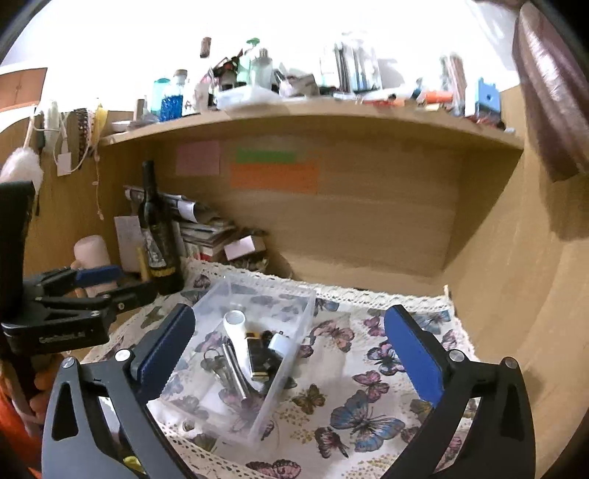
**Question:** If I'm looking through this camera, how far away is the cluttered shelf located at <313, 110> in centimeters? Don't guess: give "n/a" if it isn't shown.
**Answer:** About 22.5 centimetres

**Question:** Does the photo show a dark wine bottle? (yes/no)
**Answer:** Yes

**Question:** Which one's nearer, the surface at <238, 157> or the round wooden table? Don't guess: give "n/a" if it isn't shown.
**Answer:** n/a

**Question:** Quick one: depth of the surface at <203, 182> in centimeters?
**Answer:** About 53.6 centimetres

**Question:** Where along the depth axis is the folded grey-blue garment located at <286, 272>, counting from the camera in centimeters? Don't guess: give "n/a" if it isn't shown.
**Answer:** n/a

